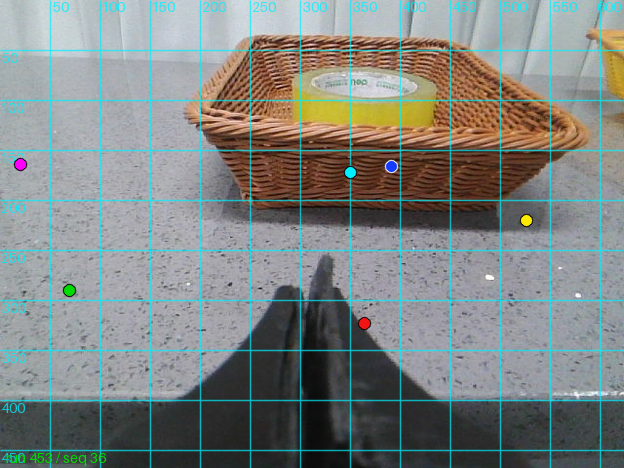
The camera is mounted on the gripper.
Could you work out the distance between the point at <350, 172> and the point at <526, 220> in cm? 12.5 centimetres.
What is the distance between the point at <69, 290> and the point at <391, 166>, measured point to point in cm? 18.3 centimetres.
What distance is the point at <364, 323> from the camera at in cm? 22.1 centimetres.
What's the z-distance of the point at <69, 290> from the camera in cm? 23.5 centimetres.
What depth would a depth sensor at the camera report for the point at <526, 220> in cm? 31.7 centimetres.
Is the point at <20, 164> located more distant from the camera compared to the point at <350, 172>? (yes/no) Yes.
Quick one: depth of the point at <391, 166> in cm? 28.0 centimetres.
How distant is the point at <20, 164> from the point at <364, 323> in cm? 30.1 centimetres.
